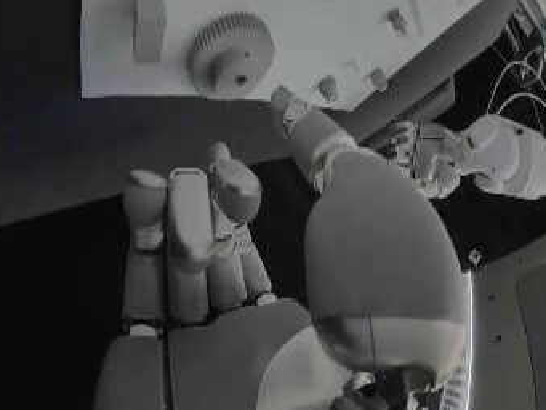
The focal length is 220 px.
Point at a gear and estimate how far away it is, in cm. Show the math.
Pixel: (231, 52)
Opposite edges: (196, 89), (263, 22)
Size in the image = √((263 − 196)² + (89 − 22)²) = 95 px
Real size ≈ 5.8 cm
Distance = focal length × real size / size in the image = 220 × 5.8 / 95 = 13.4 cm
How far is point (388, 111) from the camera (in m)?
0.572
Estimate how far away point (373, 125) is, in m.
0.645
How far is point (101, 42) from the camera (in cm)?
8.6
